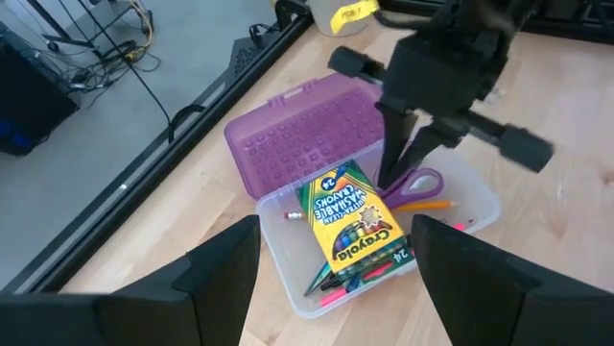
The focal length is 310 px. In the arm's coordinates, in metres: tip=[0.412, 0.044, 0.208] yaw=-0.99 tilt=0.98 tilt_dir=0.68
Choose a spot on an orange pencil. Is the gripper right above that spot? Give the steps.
Orange pencil: pixel (434, 205)
Spot straight below the gripper: (357, 333)
Offset right in the picture ~ 0.091 m
Offset up in the picture ~ 0.119 m
Picture right, in the arm's axes = (cos(yaw), sin(yaw)) = (cos(-0.99), sin(-0.99)) = (0.549, -0.836)
Picture up, in the arm's axes = (-sin(yaw), cos(yaw)) = (0.836, 0.549)
Move = offset right * picture right + offset up * picture up = 0.091 * (0.549, -0.836) + 0.119 * (0.836, 0.549) = (0.149, -0.011) m
Goal = tip + move = (0.412, 0.044) + (0.149, -0.011) = (0.561, 0.033) m
Distance to move = sqrt(0.149**2 + (-0.011)**2) = 0.149 m
Lined up (within 0.02 m)? 0.149 >= 0.02, so no
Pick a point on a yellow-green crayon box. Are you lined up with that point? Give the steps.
Yellow-green crayon box: pixel (355, 226)
Spot straight below the gripper: (357, 333)
Offset right in the picture ~ 0.007 m
Offset up in the picture ~ 0.083 m
Picture right, in the arm's axes = (cos(yaw), sin(yaw)) = (cos(-0.99), sin(-0.99)) = (0.549, -0.836)
Picture up, in the arm's axes = (-sin(yaw), cos(yaw)) = (0.836, 0.549)
Move = offset right * picture right + offset up * picture up = 0.007 * (0.549, -0.836) + 0.083 * (0.836, 0.549) = (0.073, 0.040) m
Goal = tip + move = (0.412, 0.044) + (0.073, 0.040) = (0.485, 0.084) m
Distance to move = sqrt(0.073**2 + 0.040**2) = 0.083 m
Lined up (within 0.02 m)? 0.083 >= 0.02, so no
